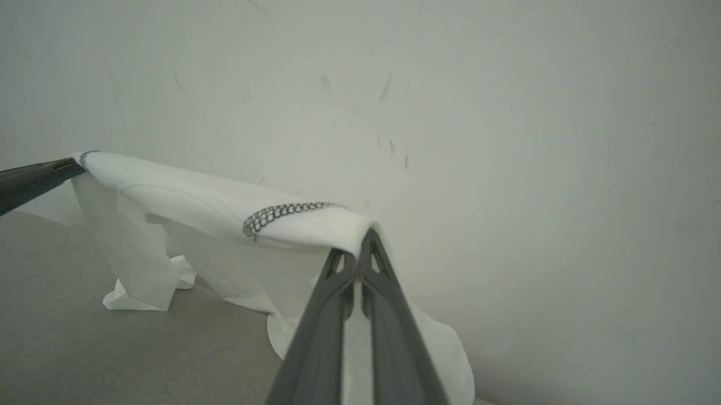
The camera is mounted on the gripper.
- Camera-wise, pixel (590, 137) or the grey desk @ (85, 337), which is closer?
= pixel (590, 137)
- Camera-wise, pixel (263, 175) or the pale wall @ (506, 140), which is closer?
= pale wall @ (506, 140)
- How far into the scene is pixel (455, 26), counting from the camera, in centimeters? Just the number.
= 21.8
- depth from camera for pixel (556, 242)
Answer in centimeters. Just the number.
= 27.7
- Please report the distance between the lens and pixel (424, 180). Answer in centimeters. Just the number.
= 28.5
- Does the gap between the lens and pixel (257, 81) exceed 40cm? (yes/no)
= No
